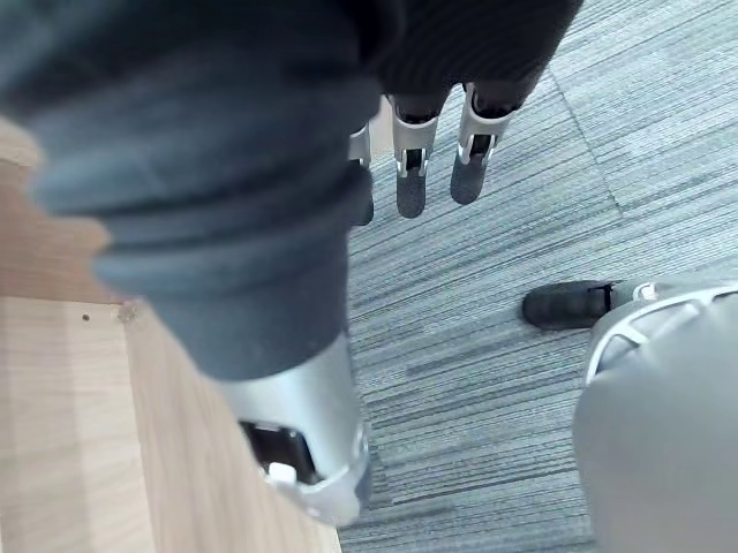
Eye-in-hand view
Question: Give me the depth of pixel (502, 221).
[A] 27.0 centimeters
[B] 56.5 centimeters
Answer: B

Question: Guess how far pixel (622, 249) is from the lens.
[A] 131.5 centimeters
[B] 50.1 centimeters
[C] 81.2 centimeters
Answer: B

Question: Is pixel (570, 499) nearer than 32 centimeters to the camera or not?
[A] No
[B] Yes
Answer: A

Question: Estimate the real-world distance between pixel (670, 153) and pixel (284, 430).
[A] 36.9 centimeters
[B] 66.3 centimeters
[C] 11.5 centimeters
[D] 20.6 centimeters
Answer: B

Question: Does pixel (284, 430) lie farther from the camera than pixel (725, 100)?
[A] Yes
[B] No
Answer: B

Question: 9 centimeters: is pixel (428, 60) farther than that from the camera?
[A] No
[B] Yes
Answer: A

